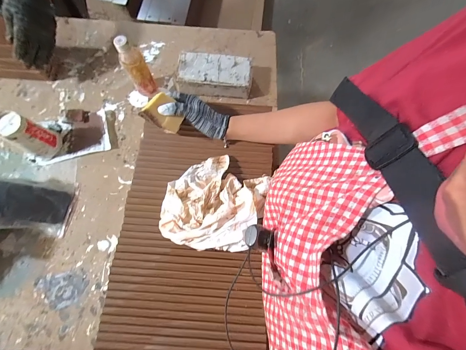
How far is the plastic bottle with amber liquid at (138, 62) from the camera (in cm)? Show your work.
Edges: (117, 36), (154, 95)
True size ≈ 17.9 cm
Size in pixels = √((154 - 117)² + (95 - 36)²) = 70 px
Focal length ≈ 220 px
Distance from the camera = focal length · true size / size in pixels = 220 · 17.9 / 70 = 56.3 cm
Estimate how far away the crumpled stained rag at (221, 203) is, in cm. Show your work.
Edges: (161, 203), (264, 203)
True size ≈ 19.7 cm
Size in pixels = 264 - 161 = 103 px
Distance from the camera = focal length · true size / size in pixels = 220 · 19.7 / 103 = 42.1 cm
